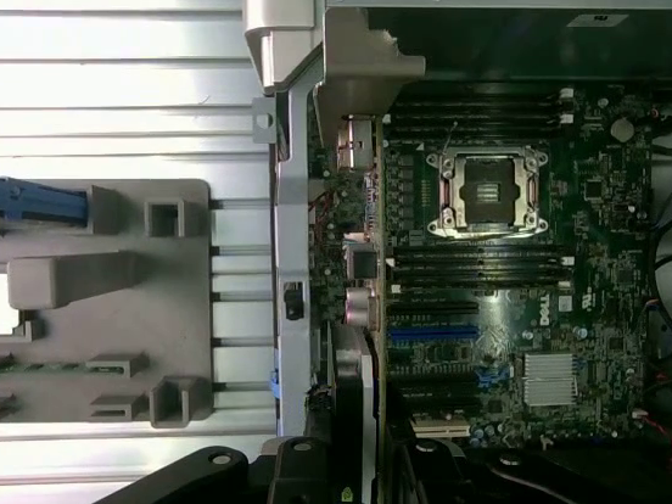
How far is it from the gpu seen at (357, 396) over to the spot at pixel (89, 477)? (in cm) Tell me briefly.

My estimate is 39.1 centimeters.

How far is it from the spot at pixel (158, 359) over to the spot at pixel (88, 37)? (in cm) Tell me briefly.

My estimate is 27.9 centimeters.

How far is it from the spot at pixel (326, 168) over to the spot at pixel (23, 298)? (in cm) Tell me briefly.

My estimate is 23.1 centimeters.

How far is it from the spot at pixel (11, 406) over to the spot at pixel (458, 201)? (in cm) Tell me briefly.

My estimate is 41.4 centimeters.

